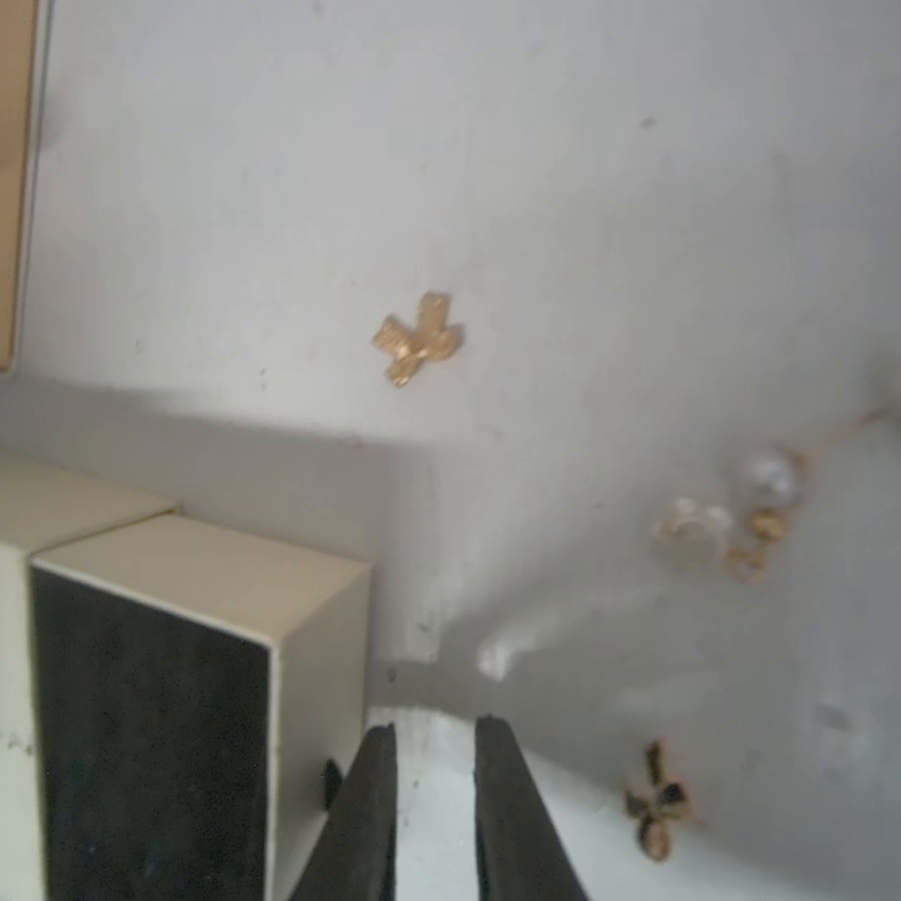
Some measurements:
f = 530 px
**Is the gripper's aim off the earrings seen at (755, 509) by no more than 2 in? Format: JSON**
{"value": false}

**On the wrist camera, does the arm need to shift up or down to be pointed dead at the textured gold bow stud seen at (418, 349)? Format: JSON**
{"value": "up"}

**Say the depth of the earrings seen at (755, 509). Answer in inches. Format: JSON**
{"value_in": 3.1}

